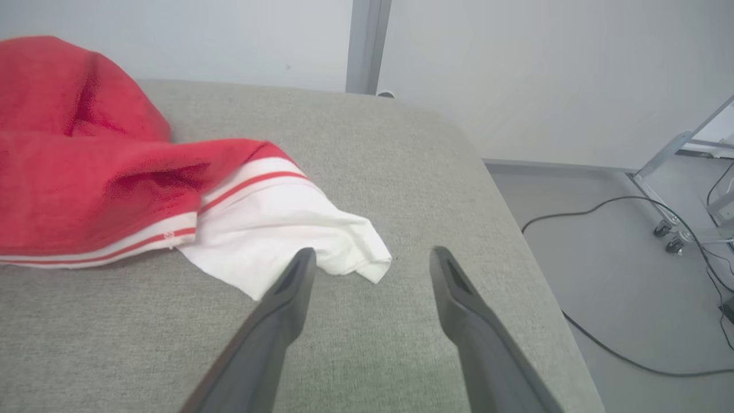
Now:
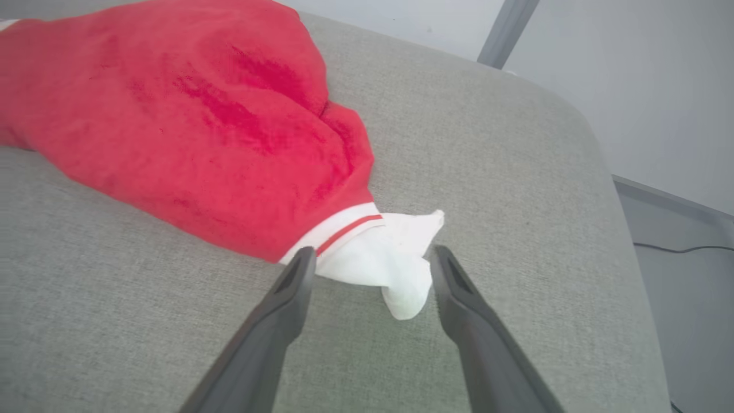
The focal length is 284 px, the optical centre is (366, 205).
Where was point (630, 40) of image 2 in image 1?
[478, 41]
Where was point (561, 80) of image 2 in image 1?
[432, 89]
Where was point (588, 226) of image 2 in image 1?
[463, 238]
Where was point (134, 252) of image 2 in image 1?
out of view
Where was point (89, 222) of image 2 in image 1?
out of view
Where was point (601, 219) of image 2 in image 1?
[476, 225]
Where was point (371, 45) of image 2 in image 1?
[205, 98]
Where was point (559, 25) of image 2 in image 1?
[412, 40]
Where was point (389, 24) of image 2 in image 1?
[246, 69]
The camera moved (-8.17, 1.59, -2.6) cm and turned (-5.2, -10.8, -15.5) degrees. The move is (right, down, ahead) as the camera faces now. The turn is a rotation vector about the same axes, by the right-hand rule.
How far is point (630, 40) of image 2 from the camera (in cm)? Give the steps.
In image 1: (478, 41)
Lens distortion: too large to triangulate
Estimated depth ≈ 49.7 cm
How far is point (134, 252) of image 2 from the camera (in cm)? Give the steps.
In image 1: out of view, so can't triangulate
Estimated depth ≈ 17.5 cm
